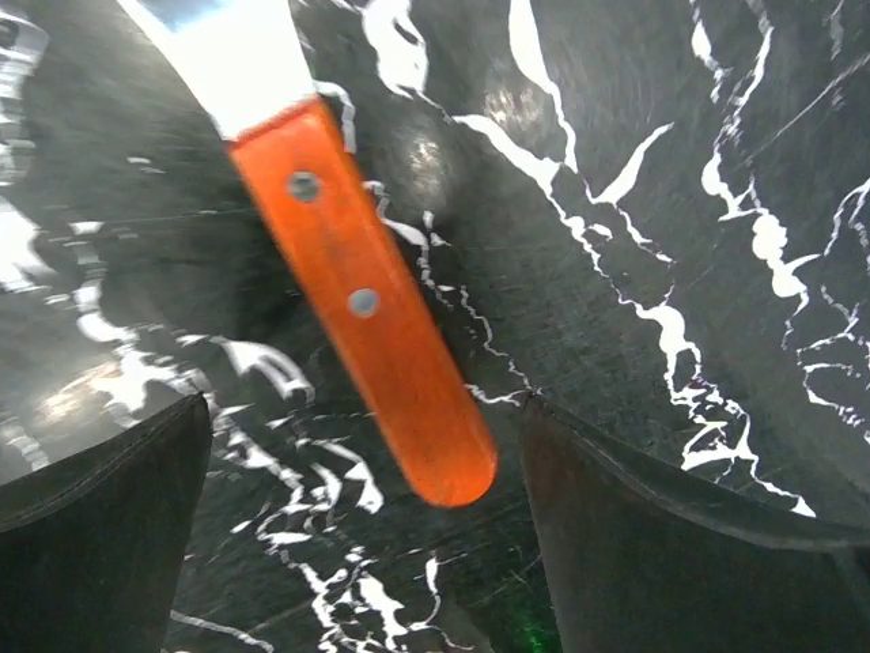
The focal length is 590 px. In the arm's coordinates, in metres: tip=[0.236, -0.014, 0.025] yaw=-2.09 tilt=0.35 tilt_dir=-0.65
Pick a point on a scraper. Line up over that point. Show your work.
Scraper: pixel (227, 40)
Spot straight below the gripper: (338, 358)
Error right in the image ≈ -0.022 m
Error up in the image ≈ 0.081 m
Image right, in the arm's axes = (cos(yaw), sin(yaw)) = (cos(-2.09), sin(-2.09)) = (-0.496, -0.868)
Image up, in the arm's axes = (-sin(yaw), cos(yaw)) = (0.868, -0.496)
Move = error right × image right + error up × image up = -0.022 × (-0.496, -0.868) + 0.081 × (0.868, -0.496) = (0.081, -0.021) m
New position = tip + move = (0.236, -0.014) + (0.081, -0.021) = (0.317, -0.035) m
Distance to move = √(0.081² + (-0.021)²) = 0.084 m
Lined up before moving (within 0.02 m)? 0.084 ≥ 0.02, so no
